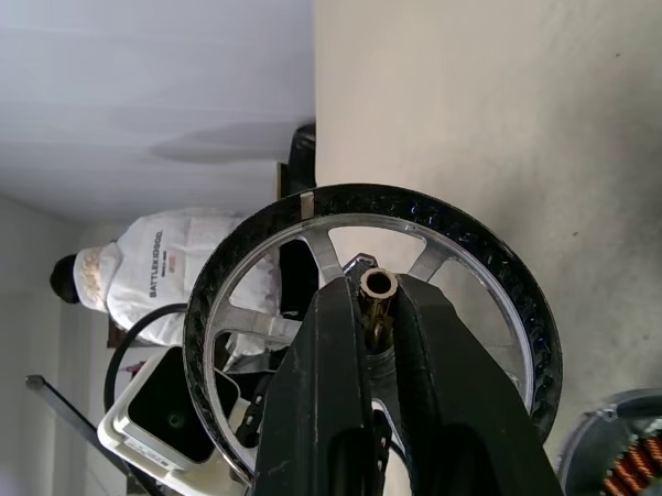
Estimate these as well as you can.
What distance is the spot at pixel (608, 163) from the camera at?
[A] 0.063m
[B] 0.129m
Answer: B
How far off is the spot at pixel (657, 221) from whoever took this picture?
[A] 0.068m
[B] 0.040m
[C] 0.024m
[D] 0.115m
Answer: D
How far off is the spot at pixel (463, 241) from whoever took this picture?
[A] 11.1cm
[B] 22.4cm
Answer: A
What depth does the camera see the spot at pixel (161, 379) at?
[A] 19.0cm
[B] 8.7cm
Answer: A
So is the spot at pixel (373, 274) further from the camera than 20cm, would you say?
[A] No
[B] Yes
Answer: A
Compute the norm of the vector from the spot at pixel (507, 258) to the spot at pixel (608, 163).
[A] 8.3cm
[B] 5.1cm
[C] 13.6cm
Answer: B
